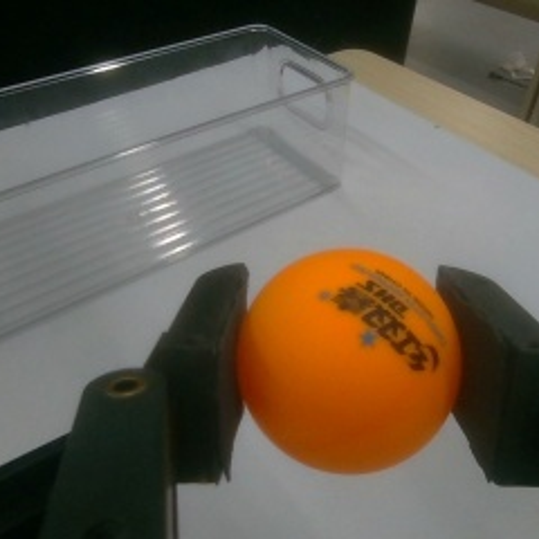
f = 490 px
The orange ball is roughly 3.5 centimetres across.
